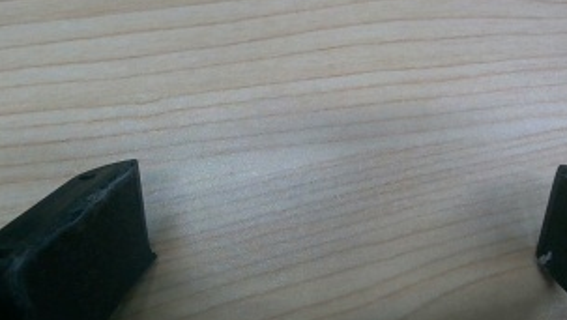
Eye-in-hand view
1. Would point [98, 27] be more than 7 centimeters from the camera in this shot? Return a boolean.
true
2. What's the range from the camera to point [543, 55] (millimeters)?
~124 millimeters
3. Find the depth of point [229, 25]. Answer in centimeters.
~13.3 centimeters
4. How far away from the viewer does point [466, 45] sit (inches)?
~5.0 inches
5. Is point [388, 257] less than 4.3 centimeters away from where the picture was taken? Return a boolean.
false
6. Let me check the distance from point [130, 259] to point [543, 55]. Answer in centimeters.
~13.2 centimeters
